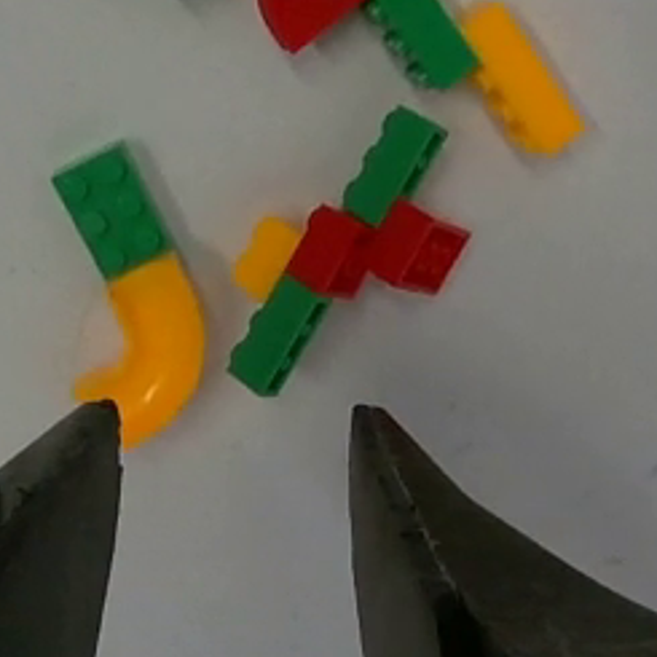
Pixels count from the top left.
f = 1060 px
The green brick seen at <105, 197> has a width of 0.016 meters.
From the lens, the green brick seen at <105, 197> is about 0.212 meters away.
